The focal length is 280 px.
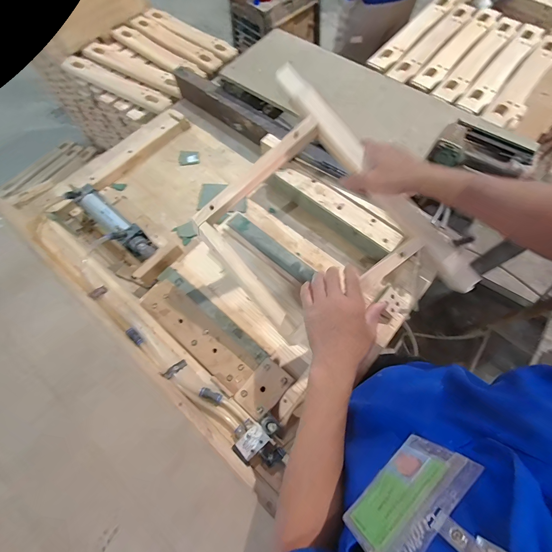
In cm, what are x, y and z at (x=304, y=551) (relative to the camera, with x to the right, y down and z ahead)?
(2.7, 26.4, 26.6)

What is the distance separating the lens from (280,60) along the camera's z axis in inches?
31.39

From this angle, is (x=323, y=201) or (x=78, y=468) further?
(x=323, y=201)

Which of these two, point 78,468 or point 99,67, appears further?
point 99,67

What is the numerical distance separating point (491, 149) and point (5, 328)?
108.0cm

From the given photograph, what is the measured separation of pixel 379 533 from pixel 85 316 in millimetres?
539

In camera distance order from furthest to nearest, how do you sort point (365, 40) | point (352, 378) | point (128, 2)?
point (365, 40) → point (128, 2) → point (352, 378)

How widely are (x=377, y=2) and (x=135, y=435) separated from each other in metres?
1.698

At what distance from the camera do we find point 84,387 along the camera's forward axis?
0.455 metres

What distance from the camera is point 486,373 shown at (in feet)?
4.390

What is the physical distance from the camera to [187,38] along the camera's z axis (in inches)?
42.88

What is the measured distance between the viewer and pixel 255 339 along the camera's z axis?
620mm

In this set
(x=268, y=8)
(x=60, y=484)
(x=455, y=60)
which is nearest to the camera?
(x=60, y=484)

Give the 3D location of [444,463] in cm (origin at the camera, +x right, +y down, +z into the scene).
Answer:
(13.6, 15.1, 22.3)

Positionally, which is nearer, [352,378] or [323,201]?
[352,378]

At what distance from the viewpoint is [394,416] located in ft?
1.126

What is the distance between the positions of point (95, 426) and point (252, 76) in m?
0.924

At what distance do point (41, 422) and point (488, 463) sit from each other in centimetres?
57.4

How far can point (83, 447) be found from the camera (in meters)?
0.416

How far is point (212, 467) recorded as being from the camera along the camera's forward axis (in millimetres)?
421

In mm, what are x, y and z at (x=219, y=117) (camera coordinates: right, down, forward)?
(-182, -510, 893)

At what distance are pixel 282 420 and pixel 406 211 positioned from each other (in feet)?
1.513

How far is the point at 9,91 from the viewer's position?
1.658 metres
